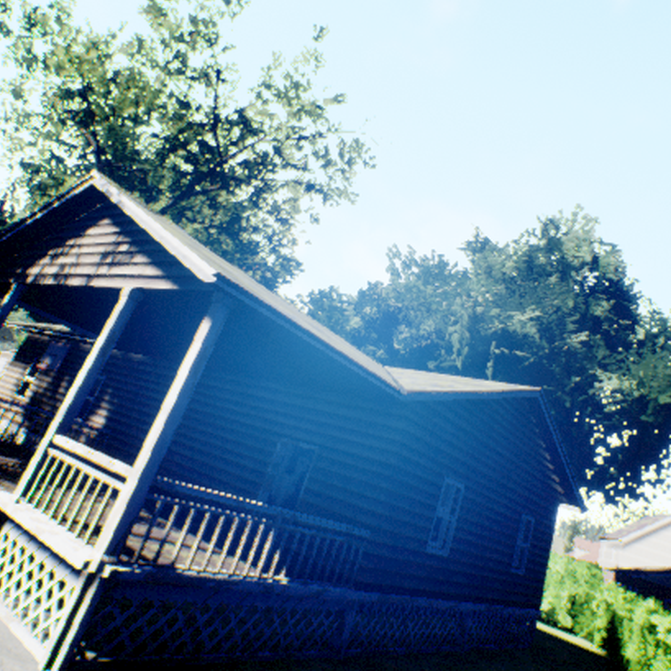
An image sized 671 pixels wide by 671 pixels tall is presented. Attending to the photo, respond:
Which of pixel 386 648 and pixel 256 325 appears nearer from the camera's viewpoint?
pixel 256 325

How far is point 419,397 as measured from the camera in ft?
32.7

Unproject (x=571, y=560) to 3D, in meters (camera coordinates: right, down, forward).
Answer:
(11.25, 10.57, 24.67)

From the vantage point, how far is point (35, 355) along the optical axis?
2305cm

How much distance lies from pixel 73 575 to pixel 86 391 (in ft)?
9.14

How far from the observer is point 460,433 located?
40.3 ft

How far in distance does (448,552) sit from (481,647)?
3.81 meters

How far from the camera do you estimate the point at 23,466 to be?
40.5ft

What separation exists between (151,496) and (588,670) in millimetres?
15662

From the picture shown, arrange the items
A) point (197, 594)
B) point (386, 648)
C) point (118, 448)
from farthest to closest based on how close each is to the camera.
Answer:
1. point (118, 448)
2. point (386, 648)
3. point (197, 594)

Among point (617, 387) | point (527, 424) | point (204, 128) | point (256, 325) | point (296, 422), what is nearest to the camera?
point (256, 325)

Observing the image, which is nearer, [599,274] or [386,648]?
[386,648]

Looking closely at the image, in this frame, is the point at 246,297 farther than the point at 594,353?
No

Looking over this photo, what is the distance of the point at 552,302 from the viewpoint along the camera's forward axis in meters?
38.6

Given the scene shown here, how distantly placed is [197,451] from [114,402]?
16.4ft

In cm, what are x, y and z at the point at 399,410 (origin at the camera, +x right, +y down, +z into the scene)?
(136, 152, 1085)

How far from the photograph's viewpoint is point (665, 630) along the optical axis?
13.7 m

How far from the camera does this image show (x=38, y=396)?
21.2 metres

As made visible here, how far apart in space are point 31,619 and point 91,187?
7.66 metres

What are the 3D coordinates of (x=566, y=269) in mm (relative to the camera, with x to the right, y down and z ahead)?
(18625, -5264, 39971)

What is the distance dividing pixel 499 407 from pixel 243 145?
20763mm

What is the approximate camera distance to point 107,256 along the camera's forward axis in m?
10.2

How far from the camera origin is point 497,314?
35233 mm
